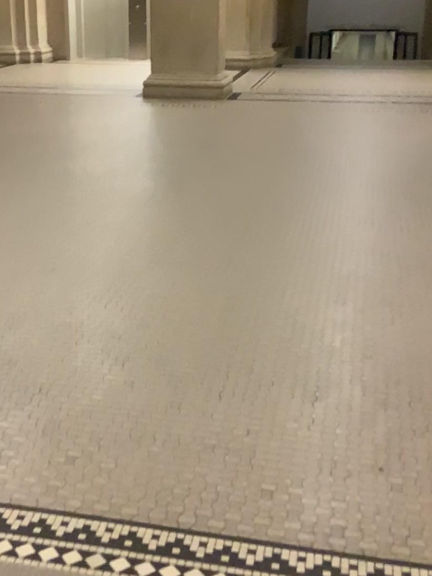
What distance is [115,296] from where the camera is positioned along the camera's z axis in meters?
3.80

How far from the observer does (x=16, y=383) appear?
9.83 feet

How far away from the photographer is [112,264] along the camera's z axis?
4.20 meters

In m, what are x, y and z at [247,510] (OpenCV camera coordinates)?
(0.08, 0.61, 2.34)

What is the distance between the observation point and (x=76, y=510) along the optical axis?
2.31 metres

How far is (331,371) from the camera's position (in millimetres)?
3153

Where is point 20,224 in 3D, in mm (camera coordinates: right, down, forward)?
(-1127, -365, 4783)

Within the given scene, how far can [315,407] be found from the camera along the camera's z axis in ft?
9.51

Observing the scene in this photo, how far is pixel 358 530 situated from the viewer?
2277 mm

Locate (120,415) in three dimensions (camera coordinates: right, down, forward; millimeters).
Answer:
(-319, 421, 2802)

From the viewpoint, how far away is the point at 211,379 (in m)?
3.06

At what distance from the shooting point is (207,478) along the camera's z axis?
8.12ft
